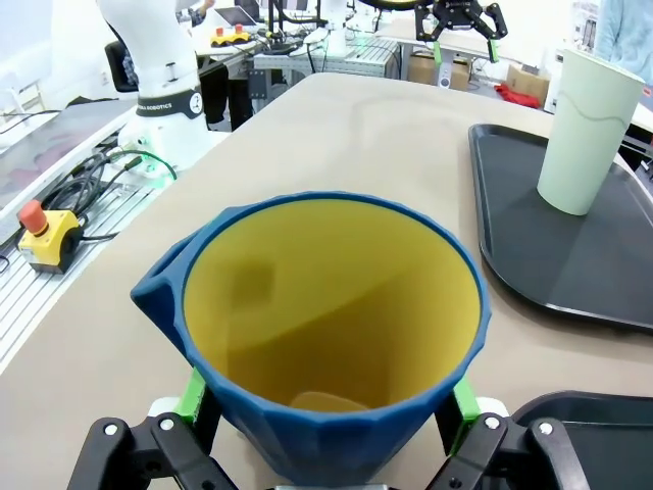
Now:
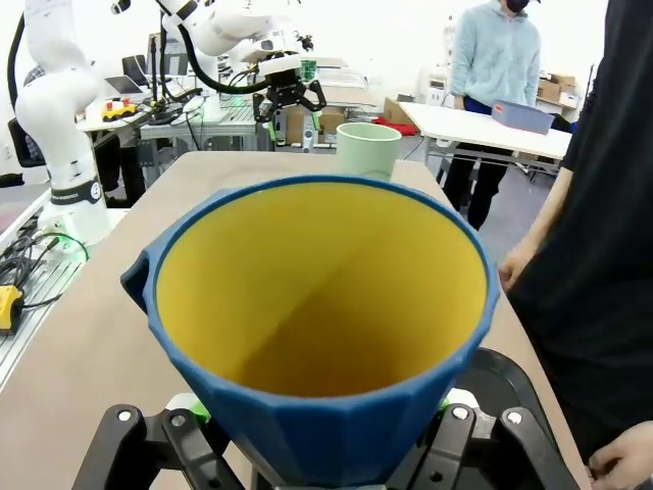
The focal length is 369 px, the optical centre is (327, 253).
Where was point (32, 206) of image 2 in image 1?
[114, 121]
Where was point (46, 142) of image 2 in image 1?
[134, 37]
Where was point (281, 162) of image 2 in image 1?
[439, 97]
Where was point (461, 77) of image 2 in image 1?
[607, 50]
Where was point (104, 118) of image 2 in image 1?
[213, 44]
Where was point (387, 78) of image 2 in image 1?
[512, 44]
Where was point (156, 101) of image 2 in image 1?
[272, 32]
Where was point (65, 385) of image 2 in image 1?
[93, 391]
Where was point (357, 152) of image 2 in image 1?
[598, 84]
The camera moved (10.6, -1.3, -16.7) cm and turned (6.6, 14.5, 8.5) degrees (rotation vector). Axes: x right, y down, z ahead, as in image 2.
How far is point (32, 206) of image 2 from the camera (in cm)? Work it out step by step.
Match in image 1: (114, 121)
Lens distortion: too large to triangulate
Depth by eye ~ 75.5 cm
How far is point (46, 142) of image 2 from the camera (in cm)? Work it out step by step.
Match in image 1: (134, 37)
Lens distortion: too large to triangulate
Depth by eye ~ 55.2 cm
